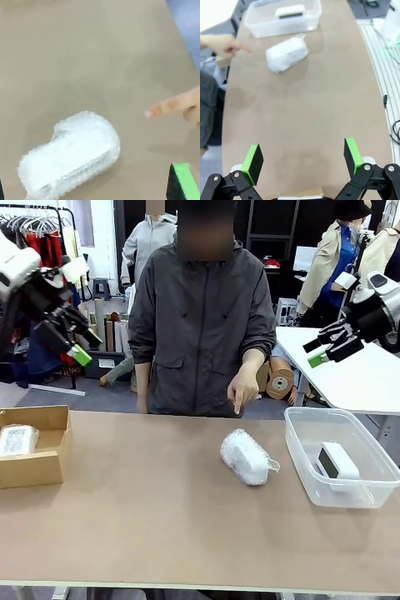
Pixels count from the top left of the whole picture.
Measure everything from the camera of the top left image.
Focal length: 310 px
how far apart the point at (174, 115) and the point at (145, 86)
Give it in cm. I'd say 7.3 centimetres.
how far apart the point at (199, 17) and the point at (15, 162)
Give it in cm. I'd say 171.1 centimetres.
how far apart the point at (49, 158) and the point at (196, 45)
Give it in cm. I'd say 156.5 centimetres.
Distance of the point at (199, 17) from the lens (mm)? I'd say 1880 millimetres.
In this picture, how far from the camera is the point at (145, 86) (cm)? 55.6 centimetres.
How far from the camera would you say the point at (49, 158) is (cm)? Roughly 41.1 centimetres from the viewpoint.
